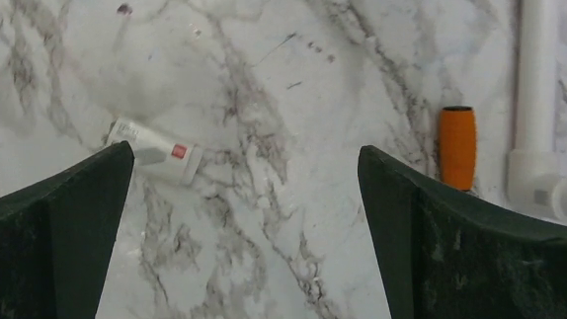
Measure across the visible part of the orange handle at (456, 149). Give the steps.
Physical size ≈ 2.8 cm
Endpoints: (438, 149), (476, 149)
Size in the image = 476 − 438 = 38 px
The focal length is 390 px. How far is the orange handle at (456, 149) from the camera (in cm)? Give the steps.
Distance from the camera = focal length × physical size / size in the image = 390 × 2.8 / 38 = 28.7 cm
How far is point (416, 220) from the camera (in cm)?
9.4
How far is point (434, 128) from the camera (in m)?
0.316
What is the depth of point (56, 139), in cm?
26.4
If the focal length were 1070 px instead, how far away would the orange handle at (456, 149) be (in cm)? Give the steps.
Distance from the camera = focal length × physical size / size in the image = 1070 × 2.8 / 38 = 78.8 cm
